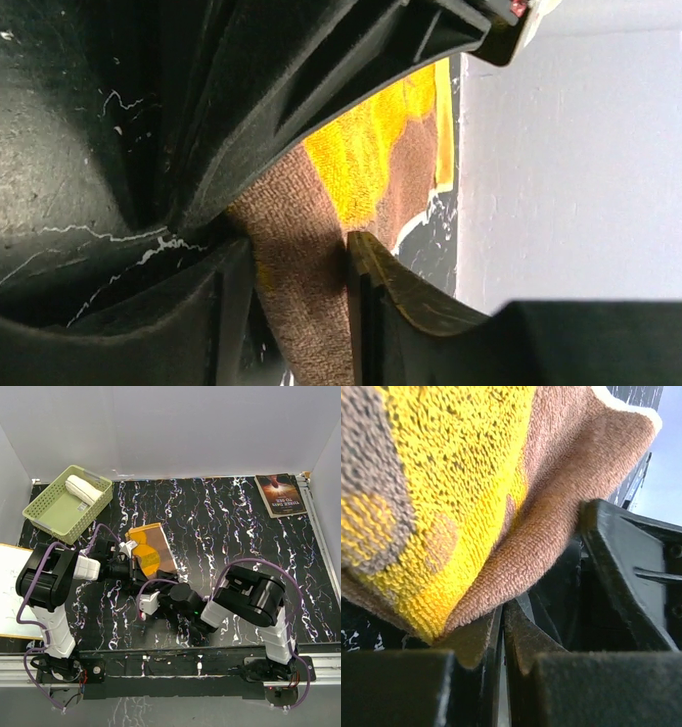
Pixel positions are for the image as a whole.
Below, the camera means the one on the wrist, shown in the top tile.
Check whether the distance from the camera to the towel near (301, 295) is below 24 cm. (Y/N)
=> Y.
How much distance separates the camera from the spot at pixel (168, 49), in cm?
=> 9.3 cm.
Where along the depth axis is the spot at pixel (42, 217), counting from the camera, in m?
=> 0.088 m.
